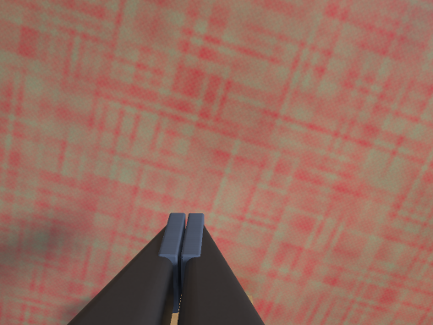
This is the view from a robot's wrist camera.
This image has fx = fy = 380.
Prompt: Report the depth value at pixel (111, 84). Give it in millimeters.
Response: It's roughly 156mm from the lens.

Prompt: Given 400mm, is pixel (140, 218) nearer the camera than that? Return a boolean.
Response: true

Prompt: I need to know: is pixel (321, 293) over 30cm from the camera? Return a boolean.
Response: false

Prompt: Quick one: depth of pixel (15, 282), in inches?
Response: Roughly 7.4in.

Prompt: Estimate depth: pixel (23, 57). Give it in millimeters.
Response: Somewhere near 152mm.

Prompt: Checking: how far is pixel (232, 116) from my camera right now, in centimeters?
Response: The camera is 16.0cm from pixel (232, 116).

